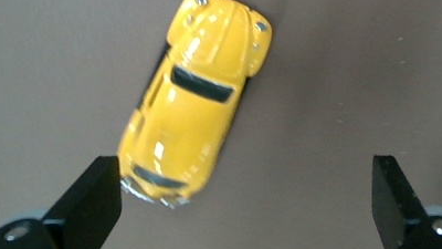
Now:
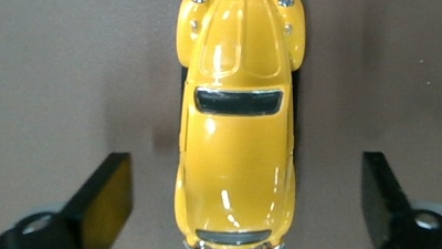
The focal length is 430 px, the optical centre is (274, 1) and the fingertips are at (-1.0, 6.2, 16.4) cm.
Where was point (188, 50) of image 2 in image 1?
[177, 35]
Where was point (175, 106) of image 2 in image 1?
[147, 69]
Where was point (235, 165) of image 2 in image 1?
[179, 129]
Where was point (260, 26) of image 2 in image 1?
[236, 36]
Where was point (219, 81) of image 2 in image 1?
[191, 65]
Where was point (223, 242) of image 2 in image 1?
[146, 179]
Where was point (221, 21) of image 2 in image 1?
[208, 22]
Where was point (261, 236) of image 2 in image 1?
[175, 185]
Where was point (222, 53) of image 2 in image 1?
[200, 45]
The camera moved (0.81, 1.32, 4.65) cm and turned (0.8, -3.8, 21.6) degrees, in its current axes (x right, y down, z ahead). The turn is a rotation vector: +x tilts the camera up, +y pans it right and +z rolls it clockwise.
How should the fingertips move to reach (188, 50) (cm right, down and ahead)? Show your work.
Same point in image 1: (177, 35)
Lens distortion: small
With the camera's turn undone = (177, 35) rotated by (-0.8, 3.8, -21.6) degrees = (226, 68)
Disparity in x = 226 - 188 = 38 px
Pixels from centre = 226 - 274 = -48 px
Depth = (focal length · move right - pixels from centre · move ahead) / disparity = (430 · 0.81 - (-48) · 4.65) / 38 = (348.3 - (-223.2)) / 38 = 571.5 / 38 = 15.0 cm
Right of the camera = (x - centre x) · depth / focal length = (188 - 274) · 15.0 / 430 = -3.0 cm
Down from the camera = (y - centre y) · depth / focal length = (50 - 1) · 15.0 / 430 = 1.7 cm
Offset = (right, down, depth) - fingertips = (-3.0, 1.7, 15.0) - (-1.0, 6.2, 16.4) = (-2.0, -4.5, -1.4) cm
Is that point where the fingertips would close? no
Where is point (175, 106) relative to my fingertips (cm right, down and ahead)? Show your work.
Same point in image 1: (147, 69)
Lens distortion: small
With the camera's turn undone = (147, 69) rotated by (-0.8, 3.8, -21.6) degrees = (211, 110)
Disparity in x = 211 - 175 = 36 px
Pixels from centre = 211 - 274 = -63 px
Depth = (focal length · move right - pixels from centre · move ahead) / disparity = (430 · 0.81 - (-63) · 4.65) / 36 = (348.3 - (-292.95)) / 36 = 641.25 / 36 = 17.8 cm
Right of the camera = (x - centre x) · depth / focal length = (175 - 274) · 17.8 / 430 = -4.1 cm
Down from the camera = (y - centre y) · depth / focal length = (106 - 1) · 17.8 / 430 = 4.3 cm
Offset = (right, down, depth) - fingertips = (-4.1, 4.3, 17.8) - (-1.0, 6.2, 16.4) = (-3.1, -1.9, 1.4) cm
Is that point where the fingertips would close? no
